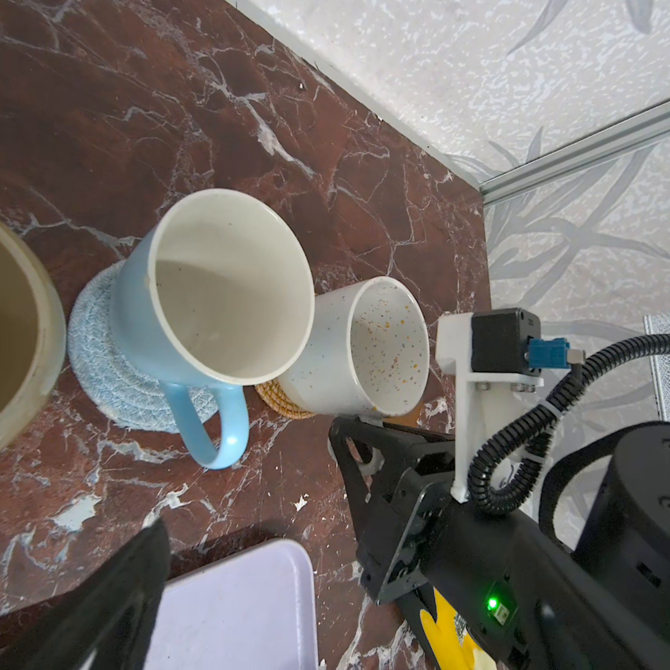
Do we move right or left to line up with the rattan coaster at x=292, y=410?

left

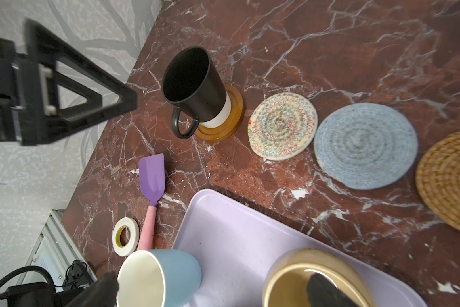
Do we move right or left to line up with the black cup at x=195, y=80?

left

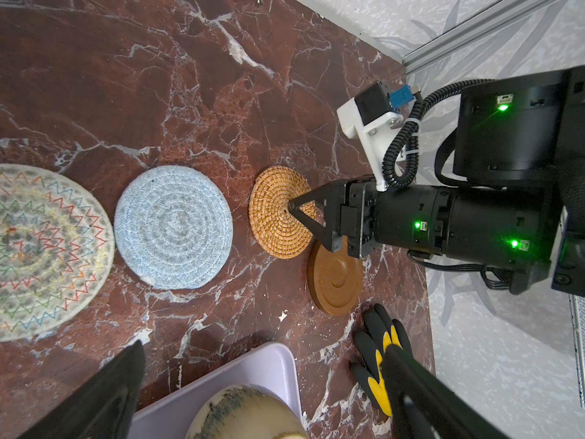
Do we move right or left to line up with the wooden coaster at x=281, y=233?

right

